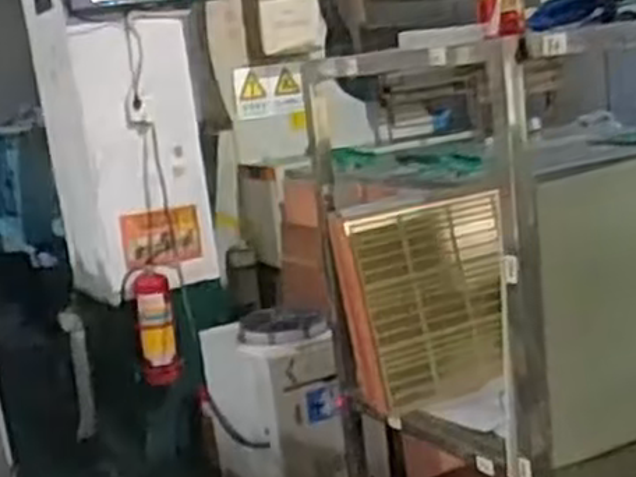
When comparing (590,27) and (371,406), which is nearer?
(590,27)

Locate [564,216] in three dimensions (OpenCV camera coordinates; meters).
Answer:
(0.468, -0.039, 1.838)

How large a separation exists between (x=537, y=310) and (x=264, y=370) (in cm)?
137.8

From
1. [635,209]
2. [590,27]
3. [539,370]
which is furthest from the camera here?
[635,209]

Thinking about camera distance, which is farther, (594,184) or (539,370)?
(594,184)

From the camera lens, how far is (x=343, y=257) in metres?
2.027

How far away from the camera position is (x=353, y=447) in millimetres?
2220

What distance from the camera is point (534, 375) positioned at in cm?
158.6

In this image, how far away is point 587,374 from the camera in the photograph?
187.3 centimetres

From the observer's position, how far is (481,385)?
2.072m

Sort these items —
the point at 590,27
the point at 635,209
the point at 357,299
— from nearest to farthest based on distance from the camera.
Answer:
the point at 590,27 → the point at 635,209 → the point at 357,299

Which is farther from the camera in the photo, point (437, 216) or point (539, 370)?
point (437, 216)

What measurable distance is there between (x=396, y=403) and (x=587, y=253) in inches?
19.61

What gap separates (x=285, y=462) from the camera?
9.301ft

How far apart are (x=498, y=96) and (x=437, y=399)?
0.831m

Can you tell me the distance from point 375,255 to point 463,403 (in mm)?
371

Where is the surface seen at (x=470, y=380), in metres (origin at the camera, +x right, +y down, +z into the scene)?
(0.334, 0.310, 2.089)

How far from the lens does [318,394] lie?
2908 millimetres

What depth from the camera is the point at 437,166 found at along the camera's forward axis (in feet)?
9.632

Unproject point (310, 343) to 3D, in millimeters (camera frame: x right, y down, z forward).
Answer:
(-23, 327, 2956)

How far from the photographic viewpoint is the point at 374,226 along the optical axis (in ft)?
6.687

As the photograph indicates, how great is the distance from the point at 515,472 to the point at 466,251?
0.638 metres

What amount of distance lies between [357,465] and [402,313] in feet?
1.378
